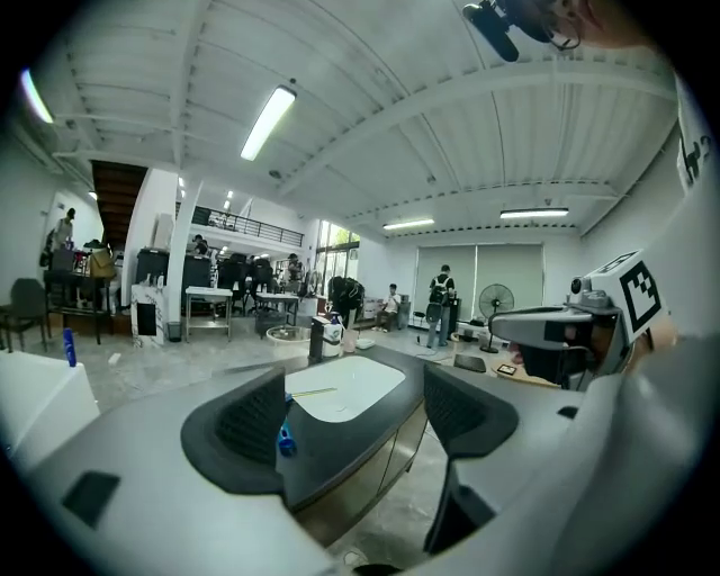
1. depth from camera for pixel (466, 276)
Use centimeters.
Approximately 436.5 centimeters.
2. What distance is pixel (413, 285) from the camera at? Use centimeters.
Approximately 524.2 centimeters.
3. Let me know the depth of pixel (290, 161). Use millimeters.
Approximately 2339 millimeters.
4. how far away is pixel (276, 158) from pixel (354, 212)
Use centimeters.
Approximately 233.0 centimeters.
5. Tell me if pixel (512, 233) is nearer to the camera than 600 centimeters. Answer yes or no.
Yes.
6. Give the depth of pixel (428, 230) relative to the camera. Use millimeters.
Approximately 4728 millimeters.
